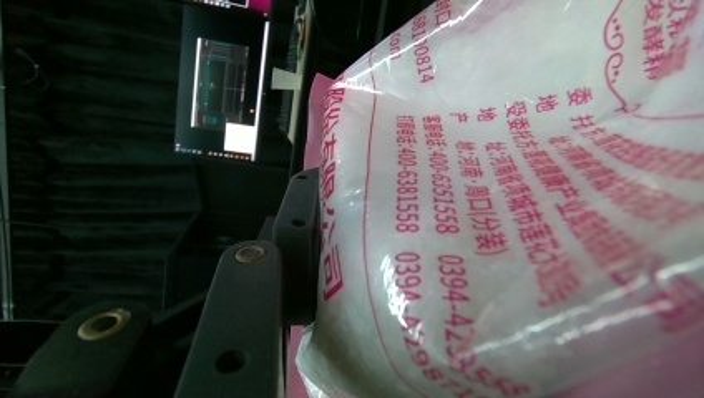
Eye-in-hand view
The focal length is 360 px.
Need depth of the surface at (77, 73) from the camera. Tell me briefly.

It's 2.02 metres away.

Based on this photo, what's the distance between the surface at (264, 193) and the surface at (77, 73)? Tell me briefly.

Looks like 1.25 metres.

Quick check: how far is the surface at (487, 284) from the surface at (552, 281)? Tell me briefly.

I'd say 0.01 metres.

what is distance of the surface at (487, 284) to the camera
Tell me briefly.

I'd say 0.07 metres.

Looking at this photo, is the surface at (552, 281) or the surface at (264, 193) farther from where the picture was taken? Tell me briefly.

The surface at (264, 193) is further away.

